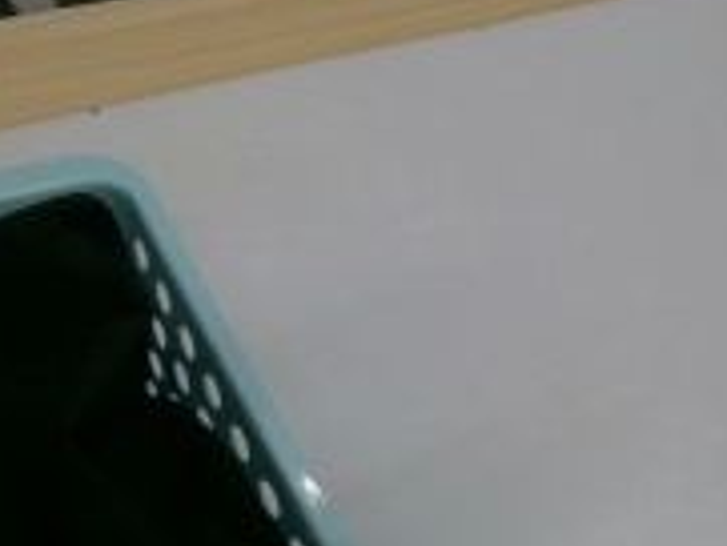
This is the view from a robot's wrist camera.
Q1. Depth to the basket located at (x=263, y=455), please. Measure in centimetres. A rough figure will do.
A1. 19 centimetres

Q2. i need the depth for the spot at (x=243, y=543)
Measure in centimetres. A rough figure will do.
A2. 19 centimetres

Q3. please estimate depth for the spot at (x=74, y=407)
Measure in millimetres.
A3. 190 millimetres

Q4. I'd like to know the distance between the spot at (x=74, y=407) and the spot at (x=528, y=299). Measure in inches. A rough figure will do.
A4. 8 inches

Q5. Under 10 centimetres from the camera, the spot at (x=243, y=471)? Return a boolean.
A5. False

